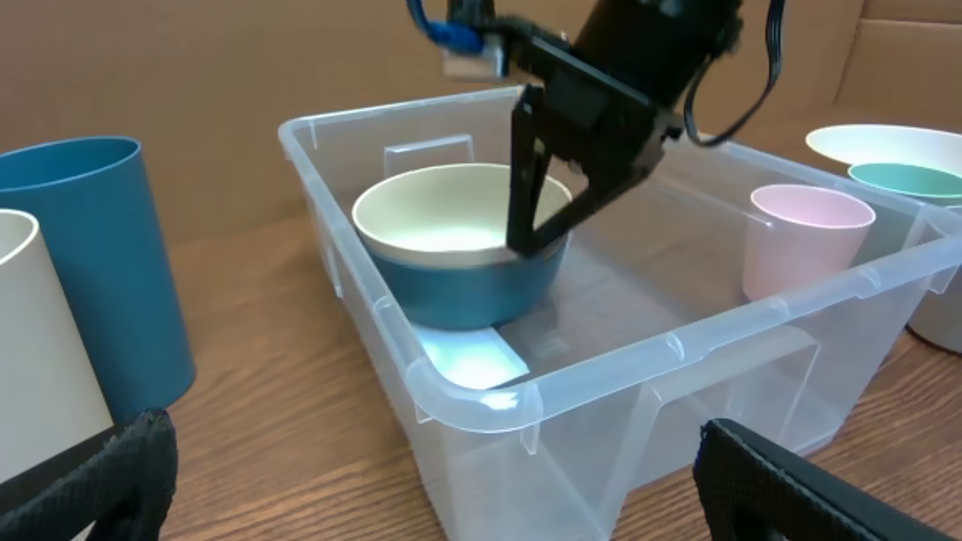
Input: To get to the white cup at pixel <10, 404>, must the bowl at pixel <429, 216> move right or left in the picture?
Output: Left
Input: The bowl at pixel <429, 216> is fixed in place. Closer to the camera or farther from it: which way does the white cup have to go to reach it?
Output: Farther
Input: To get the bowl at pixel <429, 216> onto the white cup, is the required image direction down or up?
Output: Down
